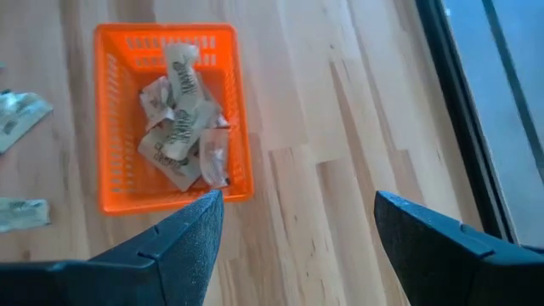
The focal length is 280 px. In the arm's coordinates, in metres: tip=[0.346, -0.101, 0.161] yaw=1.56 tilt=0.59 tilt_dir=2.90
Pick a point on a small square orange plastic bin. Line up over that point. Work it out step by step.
Small square orange plastic bin: at (137, 190)
Where the gripper would land: (259, 209)
Error right in the image ≈ -0.114 m
Error up in the image ≈ 0.016 m
Image right, in the arm's axes = (cos(yaw), sin(yaw)) = (cos(1.56), sin(1.56)) = (0.011, 1.000)
Image up, in the arm's axes = (-sin(yaw), cos(yaw)) = (-1.000, 0.011)
Move = error right × image right + error up × image up = -0.114 × (0.011, 1.000) + 0.016 × (-1.000, 0.011) = (-0.017, -0.114) m
Goal = tip + move = (0.346, -0.101) + (-0.017, -0.114) = (0.329, -0.215) m
Distance to move = √((-0.017)² + (-0.114)²) = 0.115 m
Lined up before the move (within 0.02 m)? 0.115 ≥ 0.02, so no
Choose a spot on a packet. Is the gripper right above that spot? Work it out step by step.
Packet: at (214, 137)
Where the gripper would land: (259, 209)
Error right in the image ≈ -0.046 m
Error up in the image ≈ 0.067 m
Image right, in the arm's axes = (cos(yaw), sin(yaw)) = (cos(1.56), sin(1.56)) = (0.011, 1.000)
Image up, in the arm's axes = (-sin(yaw), cos(yaw)) = (-1.000, 0.011)
Move = error right × image right + error up × image up = -0.046 × (0.011, 1.000) + 0.067 × (-1.000, 0.011) = (-0.068, -0.045) m
Goal = tip + move = (0.346, -0.101) + (-0.068, -0.045) = (0.278, -0.146) m
Distance to move = √((-0.068)² + (-0.045)²) = 0.082 m
Lined up (within 0.02 m)? 0.082 ≥ 0.02, so no
